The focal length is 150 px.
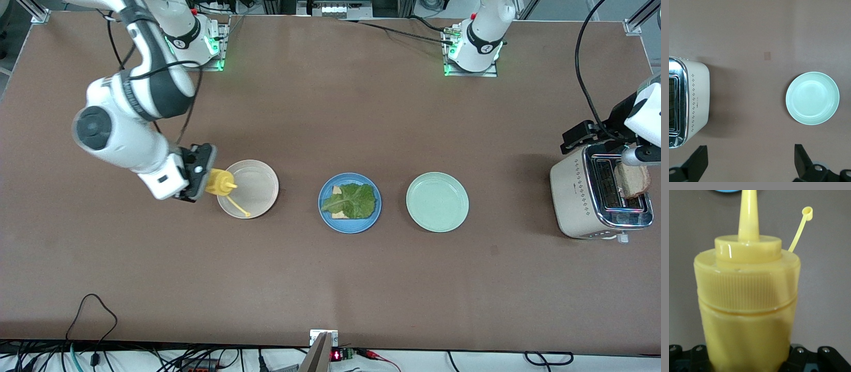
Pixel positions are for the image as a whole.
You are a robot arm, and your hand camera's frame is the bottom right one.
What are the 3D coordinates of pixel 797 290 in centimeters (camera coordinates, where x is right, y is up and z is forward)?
(8.7, -2.2, 34.6)

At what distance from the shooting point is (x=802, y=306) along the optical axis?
355mm

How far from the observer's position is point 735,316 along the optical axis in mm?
68

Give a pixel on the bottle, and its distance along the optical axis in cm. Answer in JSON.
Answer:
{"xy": [748, 303], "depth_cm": 6.7}

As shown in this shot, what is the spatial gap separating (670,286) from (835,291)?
0.429 m

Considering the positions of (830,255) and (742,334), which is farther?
(830,255)

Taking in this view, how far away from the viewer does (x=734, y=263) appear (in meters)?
0.071

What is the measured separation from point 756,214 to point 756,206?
0.050ft

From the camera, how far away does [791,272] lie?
267 millimetres

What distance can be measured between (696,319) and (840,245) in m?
0.412

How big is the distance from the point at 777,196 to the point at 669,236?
30.1cm

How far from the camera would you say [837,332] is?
13.63 inches

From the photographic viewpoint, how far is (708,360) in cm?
9.4

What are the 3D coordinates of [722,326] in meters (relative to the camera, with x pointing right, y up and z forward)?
(-0.017, -0.021, 0.069)

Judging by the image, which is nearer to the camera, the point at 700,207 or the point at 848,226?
the point at 848,226

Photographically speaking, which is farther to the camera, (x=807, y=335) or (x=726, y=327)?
(x=807, y=335)

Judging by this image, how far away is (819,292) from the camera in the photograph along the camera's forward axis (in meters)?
0.349

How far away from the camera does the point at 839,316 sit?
34.5cm
